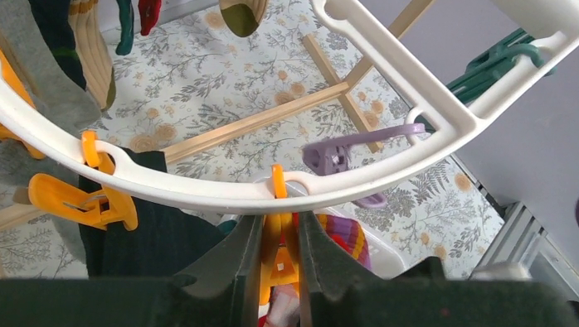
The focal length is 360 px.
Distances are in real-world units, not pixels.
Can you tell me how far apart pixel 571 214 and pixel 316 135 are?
546 millimetres

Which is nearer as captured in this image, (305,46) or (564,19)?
(564,19)

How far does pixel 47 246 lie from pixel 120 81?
26.1cm

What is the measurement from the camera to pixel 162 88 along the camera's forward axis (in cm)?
57.4

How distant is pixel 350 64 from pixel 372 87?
67mm

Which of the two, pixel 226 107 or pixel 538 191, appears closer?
pixel 226 107

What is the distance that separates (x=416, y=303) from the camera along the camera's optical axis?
3.3 centimetres

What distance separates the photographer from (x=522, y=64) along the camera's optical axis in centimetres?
13.9

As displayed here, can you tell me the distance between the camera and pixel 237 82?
0.632 metres

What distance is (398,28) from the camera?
540 mm

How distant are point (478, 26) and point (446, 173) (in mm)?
287

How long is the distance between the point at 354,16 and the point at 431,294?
0.420ft

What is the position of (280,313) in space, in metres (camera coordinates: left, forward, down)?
(0.009, 0.382, 0.162)

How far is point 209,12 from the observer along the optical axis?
667 millimetres

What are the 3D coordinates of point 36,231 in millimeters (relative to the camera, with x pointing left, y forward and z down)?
(316, 438, 85)

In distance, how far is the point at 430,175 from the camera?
0.721m

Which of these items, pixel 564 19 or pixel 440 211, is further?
pixel 440 211

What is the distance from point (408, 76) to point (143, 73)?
532 mm

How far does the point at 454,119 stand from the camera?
0.420 feet

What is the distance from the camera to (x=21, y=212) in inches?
16.39

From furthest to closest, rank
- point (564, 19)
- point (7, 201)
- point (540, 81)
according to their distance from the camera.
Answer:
point (540, 81), point (7, 201), point (564, 19)

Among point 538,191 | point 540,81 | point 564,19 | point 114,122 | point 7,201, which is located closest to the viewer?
point 564,19

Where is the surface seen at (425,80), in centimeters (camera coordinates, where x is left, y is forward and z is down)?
(-5.0, 13.1, -3.1)
